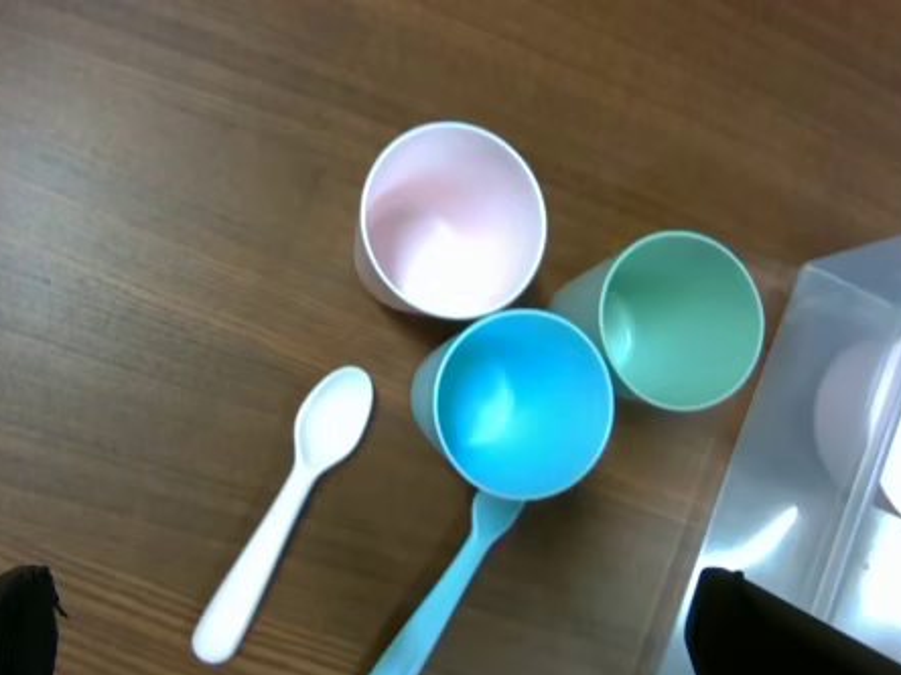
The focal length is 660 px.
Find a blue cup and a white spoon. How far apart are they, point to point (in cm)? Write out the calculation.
Blue cup: pixel (512, 392), depth ≈ 33.6 cm
White spoon: pixel (331, 418), depth ≈ 32.7 cm
Gap across the image ≈ 9.2 cm
Depth gap = 33.6 - 32.7 = 0.9 cm
Distance = sqrt(gap across the image^2 + depth gap^2) = sqrt(9.2^2 + 0.9^2) = 9.2 cm
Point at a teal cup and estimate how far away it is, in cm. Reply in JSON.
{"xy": [666, 305], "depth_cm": 33.3}
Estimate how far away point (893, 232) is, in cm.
39.6
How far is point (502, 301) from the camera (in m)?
0.26
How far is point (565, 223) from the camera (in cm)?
35.9
